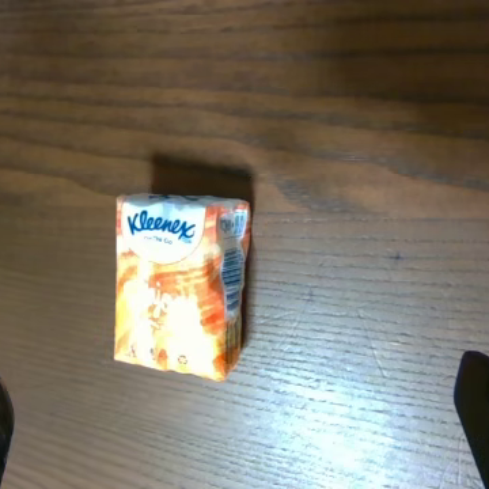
To land the fingertips on the small orange tissue packet at x=184, y=235, translate the gripper 1.4 cm left, 0.3 cm up and 8.3 cm forward.
